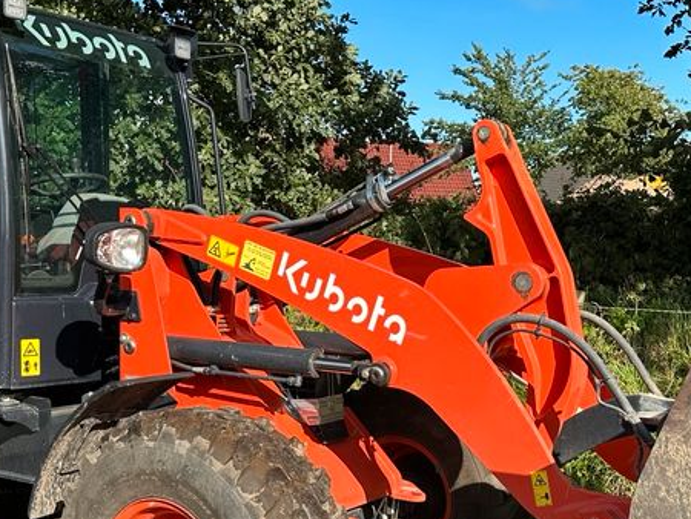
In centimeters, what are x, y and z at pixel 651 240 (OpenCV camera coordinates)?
(297, -18, 1040)

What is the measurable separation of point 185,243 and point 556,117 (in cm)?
3317

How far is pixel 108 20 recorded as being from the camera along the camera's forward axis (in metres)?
10.9

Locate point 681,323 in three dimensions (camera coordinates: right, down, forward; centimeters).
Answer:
(200, 38, 635)

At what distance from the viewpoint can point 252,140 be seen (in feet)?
34.5

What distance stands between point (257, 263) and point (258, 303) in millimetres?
411

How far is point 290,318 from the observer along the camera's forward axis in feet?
17.3

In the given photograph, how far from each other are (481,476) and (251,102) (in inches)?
76.6

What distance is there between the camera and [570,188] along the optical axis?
483 inches

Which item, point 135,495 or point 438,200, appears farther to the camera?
point 438,200

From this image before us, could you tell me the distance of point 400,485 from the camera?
377cm

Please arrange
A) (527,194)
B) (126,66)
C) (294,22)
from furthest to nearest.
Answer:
(294,22)
(126,66)
(527,194)

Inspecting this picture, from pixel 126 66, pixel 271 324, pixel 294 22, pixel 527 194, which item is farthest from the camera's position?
pixel 294 22

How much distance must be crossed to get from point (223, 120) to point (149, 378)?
6811 millimetres

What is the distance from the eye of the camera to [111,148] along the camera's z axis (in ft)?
14.9

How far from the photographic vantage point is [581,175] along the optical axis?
1210cm

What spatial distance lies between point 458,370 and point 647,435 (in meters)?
0.56

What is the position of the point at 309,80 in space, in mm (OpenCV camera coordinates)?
(-353, -1737, 10676)

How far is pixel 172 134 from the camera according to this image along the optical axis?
191 inches

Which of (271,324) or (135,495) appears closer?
(135,495)

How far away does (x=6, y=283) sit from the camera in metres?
3.98

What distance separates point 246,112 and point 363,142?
23.6ft
